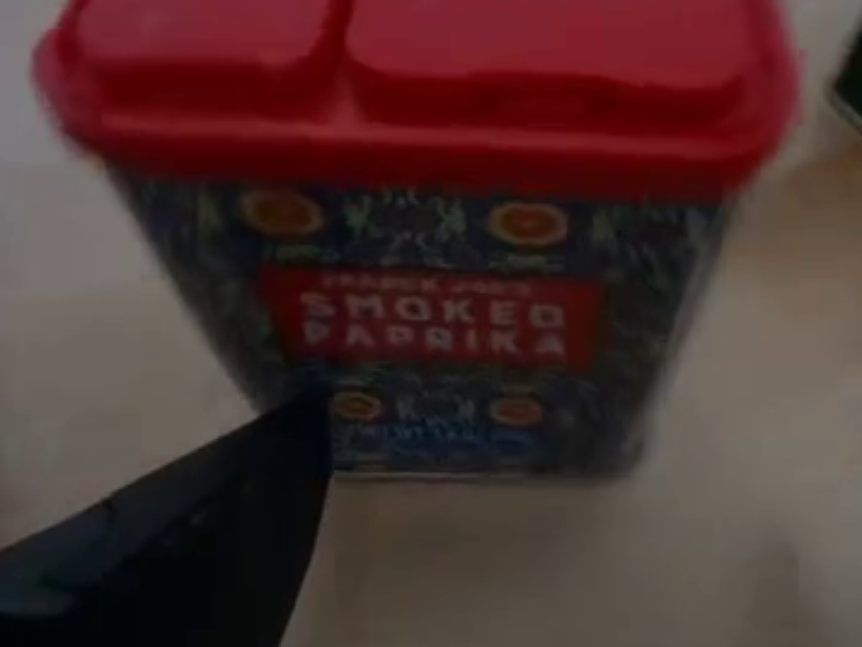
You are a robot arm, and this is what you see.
Does pointing the jaws straight at the red tin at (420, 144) require an upward or a downward shift in the gripper camera image?
Up.
What's the range from the camera to the red tin?
About 0.063 m.
Should you shift left or right to be lined up with the red tin?
Left.
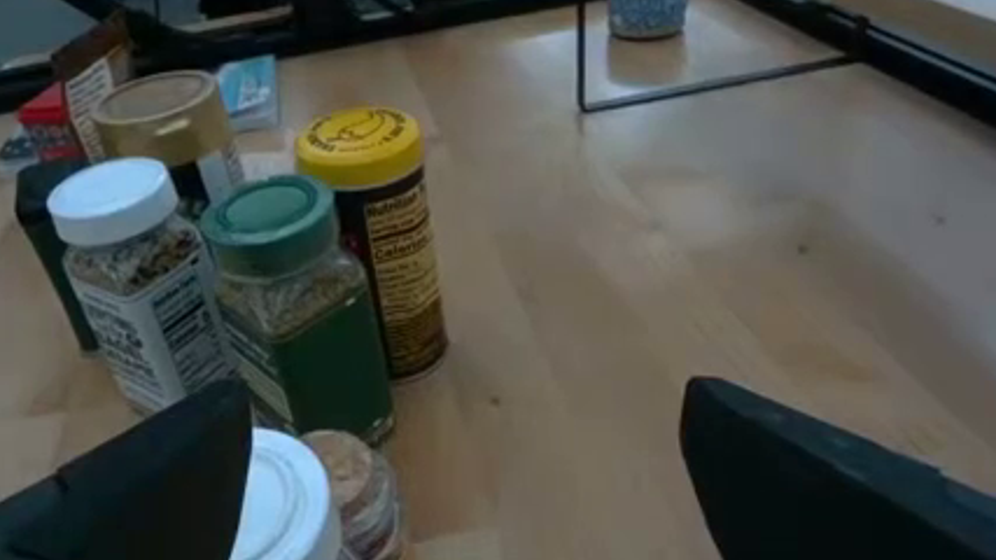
Does pointing the jaws straight at the white-lid jar at (276, 556) require an upward or a downward shift in the gripper camera image?
Down.
What's the range from the camera to the white-lid jar at (276, 556)?
About 0.136 m.
Should you shift left or right to be lined up with the white-lid jar at (276, 556)?
Left.
